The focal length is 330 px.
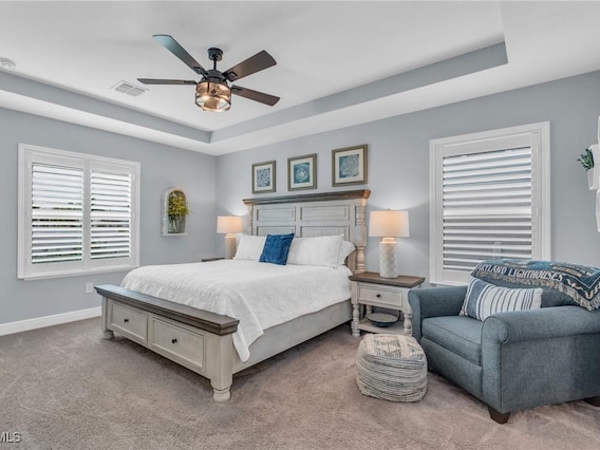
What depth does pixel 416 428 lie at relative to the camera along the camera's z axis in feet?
6.74

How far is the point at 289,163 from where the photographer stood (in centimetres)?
501

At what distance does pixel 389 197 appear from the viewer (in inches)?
162

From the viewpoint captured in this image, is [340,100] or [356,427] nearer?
[356,427]

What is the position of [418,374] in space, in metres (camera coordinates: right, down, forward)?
(0.83, 1.05, 2.38)

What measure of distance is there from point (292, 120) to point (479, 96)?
6.81 feet

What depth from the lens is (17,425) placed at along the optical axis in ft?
6.47

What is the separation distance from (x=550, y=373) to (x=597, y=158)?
1.57m

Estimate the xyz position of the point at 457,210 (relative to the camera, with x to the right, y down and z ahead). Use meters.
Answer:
(1.68, -0.15, 3.65)

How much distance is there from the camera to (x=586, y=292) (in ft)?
7.50

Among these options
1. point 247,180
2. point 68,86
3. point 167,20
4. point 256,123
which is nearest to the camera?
point 167,20

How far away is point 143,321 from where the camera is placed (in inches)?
117

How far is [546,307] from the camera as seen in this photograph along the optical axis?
7.87ft

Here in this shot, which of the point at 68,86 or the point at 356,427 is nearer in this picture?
the point at 356,427

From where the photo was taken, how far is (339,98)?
150 inches

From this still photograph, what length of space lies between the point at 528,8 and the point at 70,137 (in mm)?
4851

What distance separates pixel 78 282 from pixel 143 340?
197cm

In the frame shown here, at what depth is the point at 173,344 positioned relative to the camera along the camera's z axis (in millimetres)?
2685

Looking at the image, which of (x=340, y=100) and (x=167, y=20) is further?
(x=340, y=100)

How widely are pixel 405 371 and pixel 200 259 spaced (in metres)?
4.23

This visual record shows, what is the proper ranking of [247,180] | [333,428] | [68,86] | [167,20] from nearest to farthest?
[333,428]
[167,20]
[68,86]
[247,180]

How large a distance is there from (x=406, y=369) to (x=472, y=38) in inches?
104

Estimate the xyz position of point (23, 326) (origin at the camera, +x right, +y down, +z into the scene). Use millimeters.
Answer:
(-3219, 1187, 3751)
